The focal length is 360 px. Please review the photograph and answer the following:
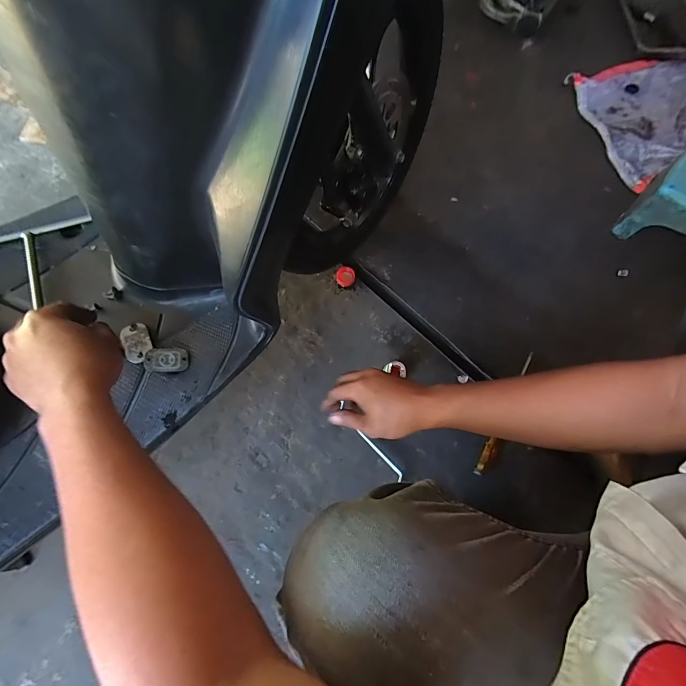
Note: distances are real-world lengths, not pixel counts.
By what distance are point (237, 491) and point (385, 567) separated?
19.30 inches

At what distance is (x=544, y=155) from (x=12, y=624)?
1.469 meters

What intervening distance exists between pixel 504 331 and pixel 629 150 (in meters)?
0.644

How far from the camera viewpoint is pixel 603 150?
0.923 meters

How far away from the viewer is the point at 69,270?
48.1cm

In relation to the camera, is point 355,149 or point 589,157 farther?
point 589,157

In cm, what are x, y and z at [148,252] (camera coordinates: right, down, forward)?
(-20.5, -9.6, 38.1)

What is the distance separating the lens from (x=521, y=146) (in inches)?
37.66

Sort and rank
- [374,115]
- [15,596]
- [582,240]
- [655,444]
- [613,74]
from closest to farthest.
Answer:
[655,444] → [374,115] → [15,596] → [582,240] → [613,74]

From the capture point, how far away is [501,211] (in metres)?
0.872

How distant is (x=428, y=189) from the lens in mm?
889

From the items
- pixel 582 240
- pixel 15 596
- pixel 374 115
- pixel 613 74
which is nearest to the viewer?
pixel 374 115

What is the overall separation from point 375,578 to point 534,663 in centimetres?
10.6

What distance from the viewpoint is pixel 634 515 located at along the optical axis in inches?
11.08

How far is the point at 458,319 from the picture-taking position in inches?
28.89

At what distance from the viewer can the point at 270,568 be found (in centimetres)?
59.6

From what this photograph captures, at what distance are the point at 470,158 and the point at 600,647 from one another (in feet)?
3.405

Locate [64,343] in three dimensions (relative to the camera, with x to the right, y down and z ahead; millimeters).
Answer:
(-236, 0, 307)

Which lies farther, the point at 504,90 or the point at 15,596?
the point at 504,90

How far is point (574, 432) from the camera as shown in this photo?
1.206 feet

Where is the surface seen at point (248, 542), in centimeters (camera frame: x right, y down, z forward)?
(-15.9, 33.7, 61.1)

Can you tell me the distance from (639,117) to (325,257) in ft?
3.257
